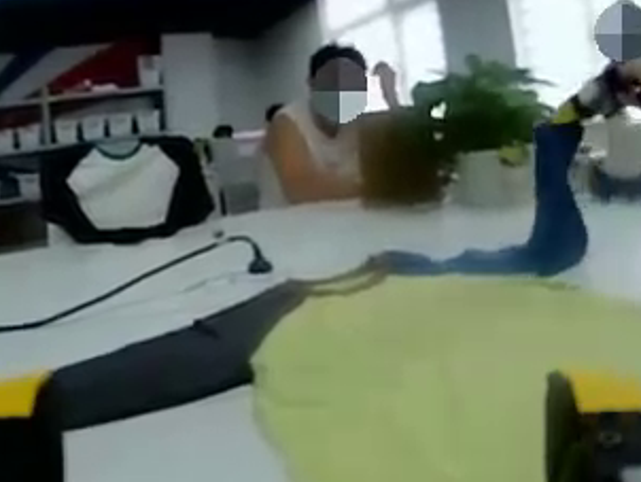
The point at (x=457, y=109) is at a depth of 98.9 centimeters.
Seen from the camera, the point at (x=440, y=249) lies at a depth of 67.8 centimeters.
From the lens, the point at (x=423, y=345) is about 37.3 centimeters away.
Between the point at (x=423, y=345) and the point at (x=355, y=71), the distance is 120.2 centimeters.
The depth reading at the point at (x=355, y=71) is 138.4 centimeters.
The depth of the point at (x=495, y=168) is 99.0 centimeters.
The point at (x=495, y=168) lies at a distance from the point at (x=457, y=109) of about 16.9 centimeters.
